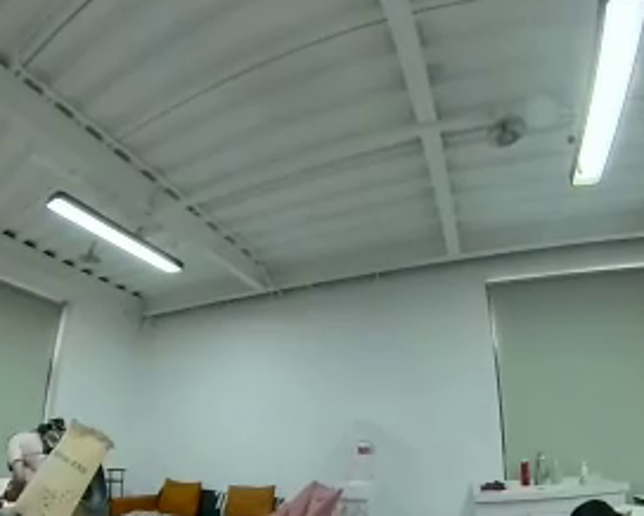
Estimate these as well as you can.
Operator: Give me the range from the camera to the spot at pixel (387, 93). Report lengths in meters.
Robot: Estimated at 1.959 meters.
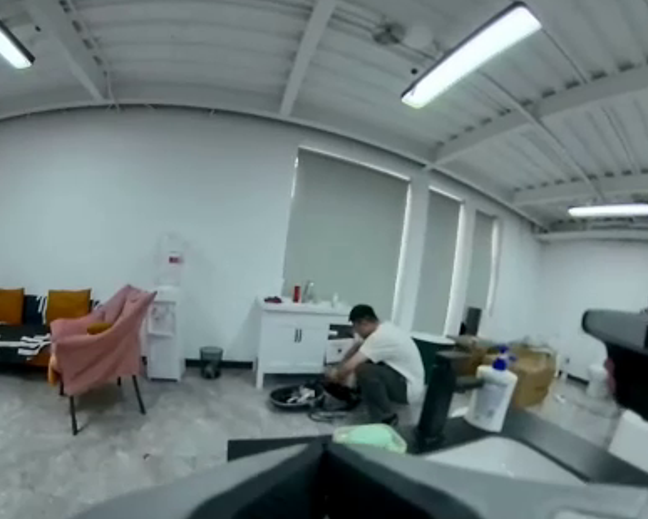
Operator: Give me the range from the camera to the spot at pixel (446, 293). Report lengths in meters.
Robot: Estimated at 3.555 meters.
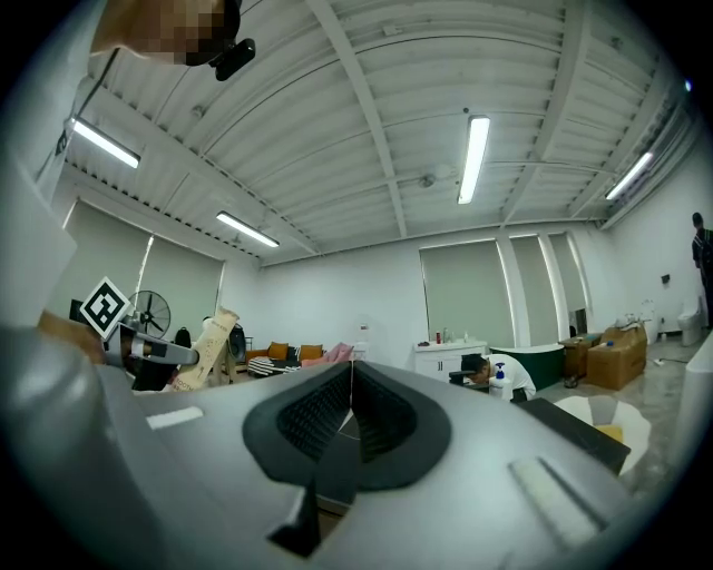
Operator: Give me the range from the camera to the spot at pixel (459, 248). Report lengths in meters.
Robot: Estimated at 2.851 meters.
